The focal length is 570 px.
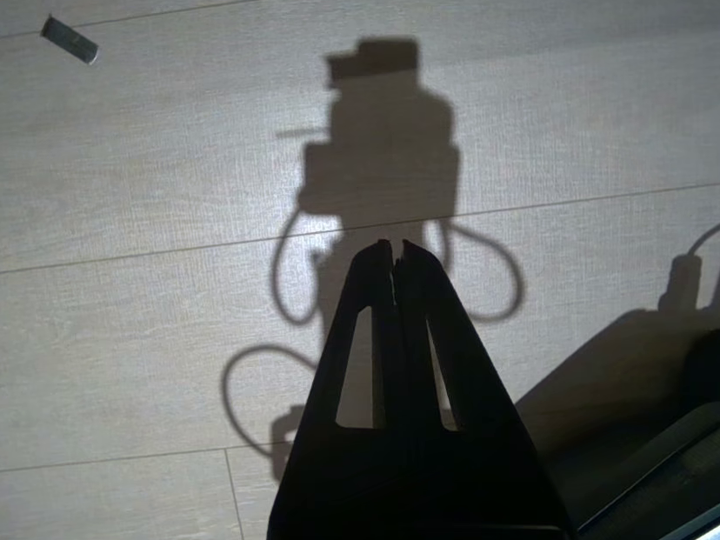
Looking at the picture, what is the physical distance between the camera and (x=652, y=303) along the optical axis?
0.531m

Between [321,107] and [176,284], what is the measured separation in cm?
20.9

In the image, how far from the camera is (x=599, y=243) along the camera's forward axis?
520 mm

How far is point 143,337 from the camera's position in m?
0.532

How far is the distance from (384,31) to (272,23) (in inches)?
3.74

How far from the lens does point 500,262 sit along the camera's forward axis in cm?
52.3

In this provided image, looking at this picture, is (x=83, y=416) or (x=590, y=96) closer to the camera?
(x=590, y=96)

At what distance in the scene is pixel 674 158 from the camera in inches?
19.93

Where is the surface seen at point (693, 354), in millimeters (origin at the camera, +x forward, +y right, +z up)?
(529, 309, -79)

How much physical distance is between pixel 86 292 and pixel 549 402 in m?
0.453

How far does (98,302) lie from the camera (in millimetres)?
526

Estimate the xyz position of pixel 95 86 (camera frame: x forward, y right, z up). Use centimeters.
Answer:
(48.9, -23.0, 15.9)

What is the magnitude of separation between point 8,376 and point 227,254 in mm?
253

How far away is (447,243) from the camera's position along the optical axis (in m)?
0.519

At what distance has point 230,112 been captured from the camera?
1.623 ft

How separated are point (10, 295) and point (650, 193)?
1.952 feet

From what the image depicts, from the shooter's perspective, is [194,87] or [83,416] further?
[83,416]

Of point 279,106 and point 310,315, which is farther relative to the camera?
point 310,315

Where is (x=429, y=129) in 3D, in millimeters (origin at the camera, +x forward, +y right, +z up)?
(500, 60, 122)

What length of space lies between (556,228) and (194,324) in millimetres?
346

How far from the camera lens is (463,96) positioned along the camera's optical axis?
0.495 metres
